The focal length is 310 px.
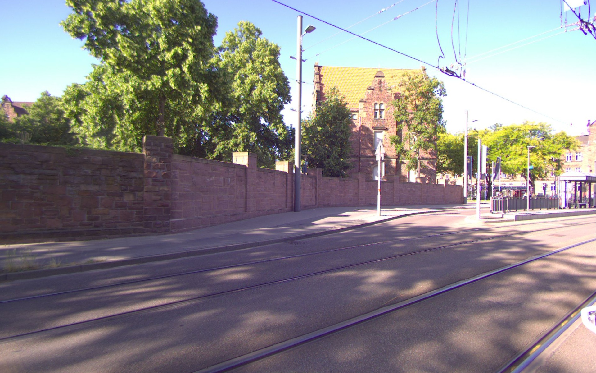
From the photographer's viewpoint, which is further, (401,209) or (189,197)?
(401,209)

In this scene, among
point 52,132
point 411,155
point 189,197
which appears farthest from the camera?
point 52,132

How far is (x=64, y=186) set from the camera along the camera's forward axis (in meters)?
7.78

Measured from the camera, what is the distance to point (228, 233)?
903cm

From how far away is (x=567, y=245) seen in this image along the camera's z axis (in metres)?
8.73

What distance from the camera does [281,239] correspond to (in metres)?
9.03

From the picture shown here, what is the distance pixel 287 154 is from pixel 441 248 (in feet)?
90.1

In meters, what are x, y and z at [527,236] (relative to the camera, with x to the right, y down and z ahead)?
(7.61, 1.54, 10.24)

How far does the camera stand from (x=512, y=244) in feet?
28.9

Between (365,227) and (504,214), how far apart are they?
1024 cm

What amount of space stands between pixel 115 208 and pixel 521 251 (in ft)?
35.2

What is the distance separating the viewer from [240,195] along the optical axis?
12.7m

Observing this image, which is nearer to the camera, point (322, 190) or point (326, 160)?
point (322, 190)

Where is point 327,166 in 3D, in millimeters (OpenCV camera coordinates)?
(2289, -1768, 25200)

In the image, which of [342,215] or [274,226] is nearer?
[274,226]

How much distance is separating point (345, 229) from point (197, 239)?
5.51m

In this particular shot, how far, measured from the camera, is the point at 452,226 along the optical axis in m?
12.7

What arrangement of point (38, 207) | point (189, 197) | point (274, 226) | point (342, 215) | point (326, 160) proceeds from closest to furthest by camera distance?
point (38, 207) < point (189, 197) < point (274, 226) < point (342, 215) < point (326, 160)

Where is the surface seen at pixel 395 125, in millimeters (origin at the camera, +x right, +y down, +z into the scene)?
(12506, -7959, 40245)

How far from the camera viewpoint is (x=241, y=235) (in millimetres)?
8847

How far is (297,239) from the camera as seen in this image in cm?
928

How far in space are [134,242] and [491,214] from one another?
17.5 metres

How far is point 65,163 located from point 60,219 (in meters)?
1.38
